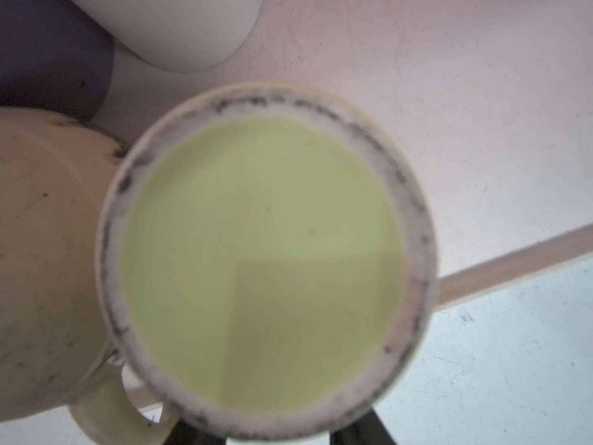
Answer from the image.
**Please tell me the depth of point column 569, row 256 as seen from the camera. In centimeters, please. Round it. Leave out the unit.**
15

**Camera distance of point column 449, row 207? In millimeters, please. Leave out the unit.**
149

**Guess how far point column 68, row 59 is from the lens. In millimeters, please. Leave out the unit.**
110

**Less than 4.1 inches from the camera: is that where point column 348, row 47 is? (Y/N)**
N.

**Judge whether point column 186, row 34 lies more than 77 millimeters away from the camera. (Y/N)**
Y.

